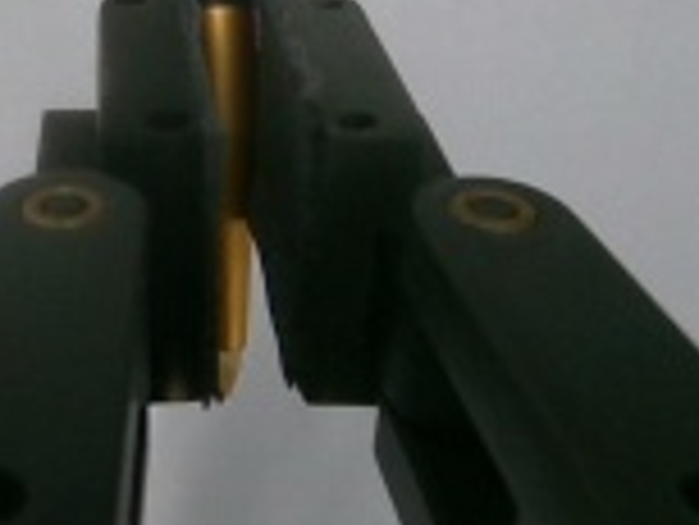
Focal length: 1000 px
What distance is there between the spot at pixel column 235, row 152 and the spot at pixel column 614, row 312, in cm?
4.3 cm
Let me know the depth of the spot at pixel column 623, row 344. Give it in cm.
6.9 cm
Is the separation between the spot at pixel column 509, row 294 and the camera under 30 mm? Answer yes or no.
No
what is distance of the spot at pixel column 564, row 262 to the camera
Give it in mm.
76 mm
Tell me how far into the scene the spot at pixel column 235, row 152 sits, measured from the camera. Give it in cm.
10.0 cm
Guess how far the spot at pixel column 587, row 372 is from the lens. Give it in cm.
6.6 cm
